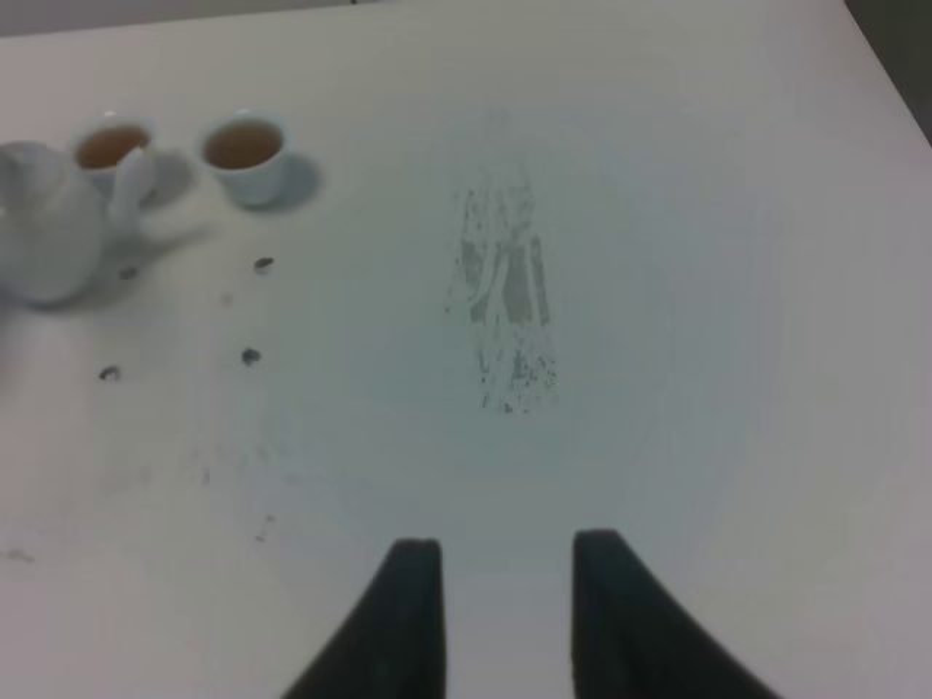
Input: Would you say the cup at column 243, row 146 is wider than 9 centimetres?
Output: No
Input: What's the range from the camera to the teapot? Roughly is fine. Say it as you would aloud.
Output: Forty-eight centimetres
